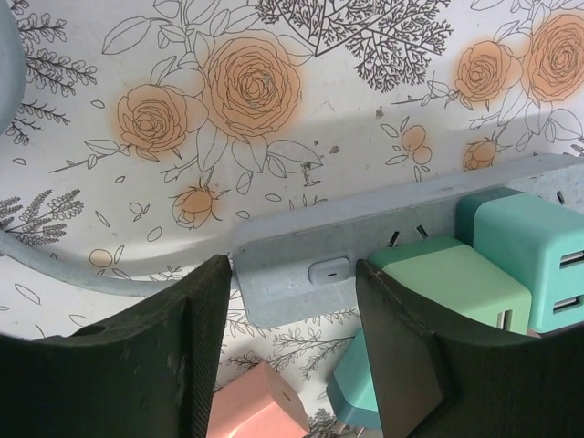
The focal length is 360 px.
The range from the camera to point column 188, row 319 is 9cm.
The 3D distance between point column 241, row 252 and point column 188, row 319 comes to 5cm.
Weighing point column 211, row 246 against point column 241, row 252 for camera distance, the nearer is point column 241, row 252.
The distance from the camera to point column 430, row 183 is 17cm.
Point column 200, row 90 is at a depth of 14cm.
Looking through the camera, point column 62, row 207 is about 15cm away.
